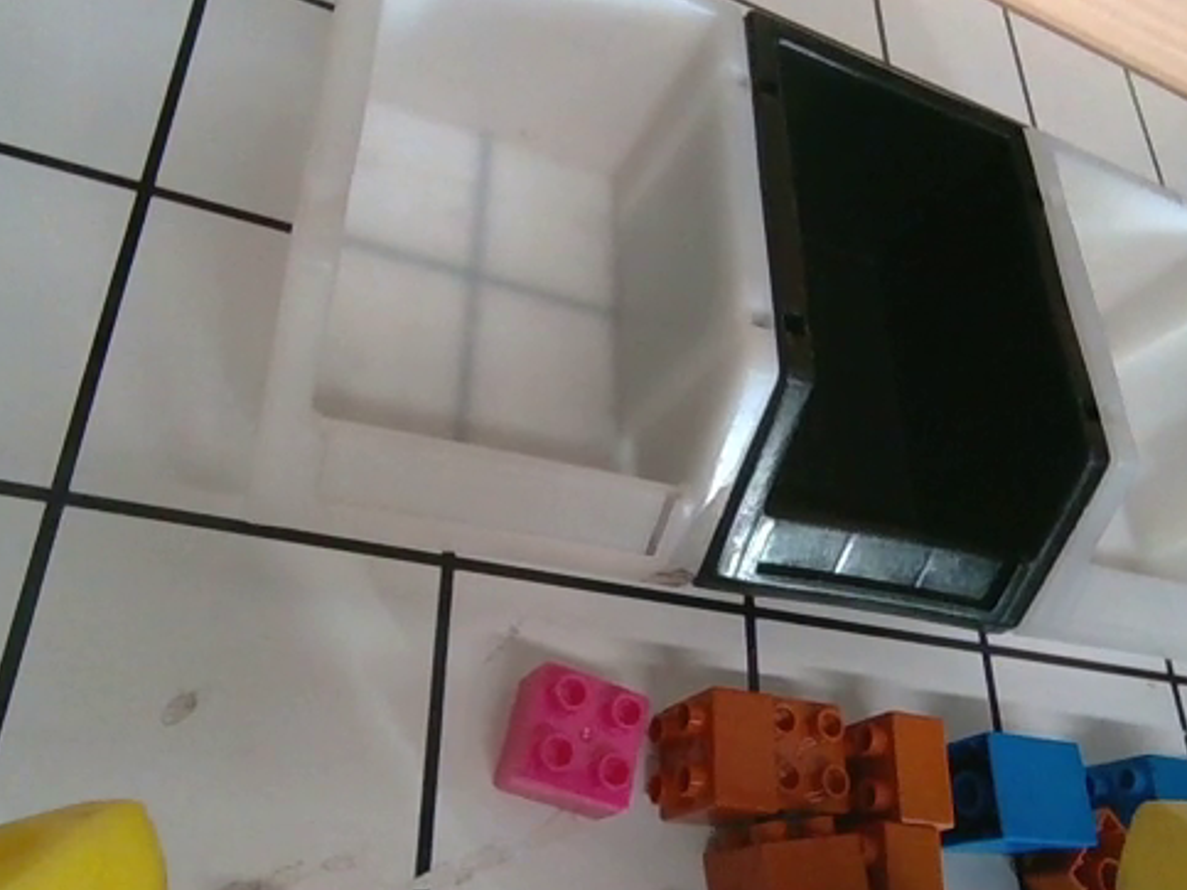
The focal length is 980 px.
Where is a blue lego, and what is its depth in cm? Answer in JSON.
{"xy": [1018, 797], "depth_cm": 29.1}
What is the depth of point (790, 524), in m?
0.276
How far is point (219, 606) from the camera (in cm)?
24.5
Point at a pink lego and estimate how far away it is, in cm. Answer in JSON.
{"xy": [576, 728], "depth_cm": 25.2}
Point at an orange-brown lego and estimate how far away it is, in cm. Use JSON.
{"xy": [900, 770], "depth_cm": 27.6}
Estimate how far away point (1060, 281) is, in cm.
32.7
